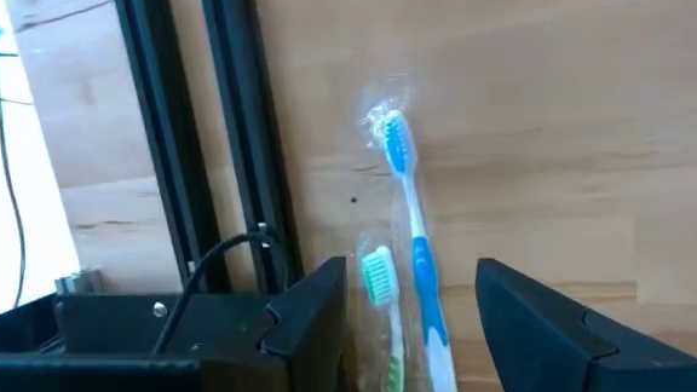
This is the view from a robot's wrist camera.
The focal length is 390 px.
Prompt: How much should the hand move up or down, in its own frame, to line up with the toothbrush at (395, 133), in inches?
Response: Up 0.9in.

Prompt: Is the gripper going to be short of the toothbrush at (395, 133) even after moving 3in in the direction it points?
Response: Yep.

